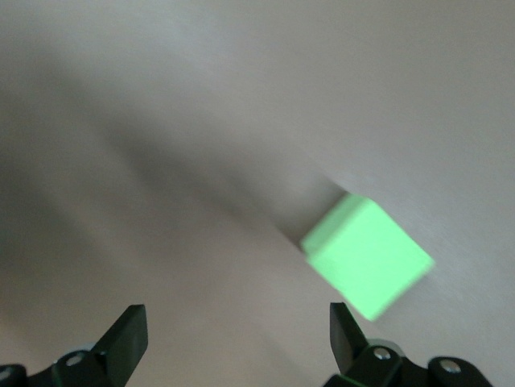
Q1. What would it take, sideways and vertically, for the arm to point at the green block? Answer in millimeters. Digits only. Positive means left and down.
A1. [-79, -17]

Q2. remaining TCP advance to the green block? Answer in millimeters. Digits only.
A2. 50

